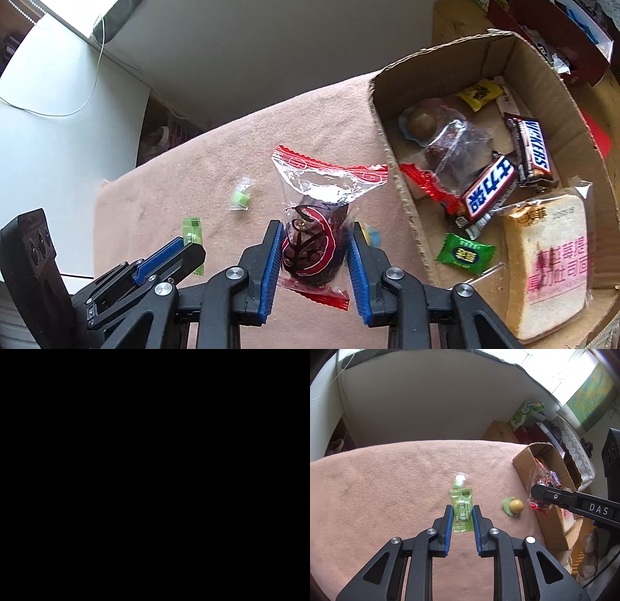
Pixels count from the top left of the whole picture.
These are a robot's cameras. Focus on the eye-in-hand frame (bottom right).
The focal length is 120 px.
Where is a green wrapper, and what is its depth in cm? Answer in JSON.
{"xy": [506, 505], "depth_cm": 21.2}
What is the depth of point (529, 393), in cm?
56.4
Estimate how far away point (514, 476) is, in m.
0.254
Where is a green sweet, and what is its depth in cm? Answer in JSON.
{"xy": [460, 478], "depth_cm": 19.6}
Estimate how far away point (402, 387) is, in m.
0.383
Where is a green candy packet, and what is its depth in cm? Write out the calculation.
Pixel: (461, 509)
Opposite edges: (460, 488), (464, 531)
Size in pixels = √((464 - 460)² + (531 - 488)²) = 43 px
True size ≈ 4.7 cm
Depth = focal length · true size / size in pixels = 120 · 4.7 / 43 = 13.1 cm
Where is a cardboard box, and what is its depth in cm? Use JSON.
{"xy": [525, 465], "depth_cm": 23.1}
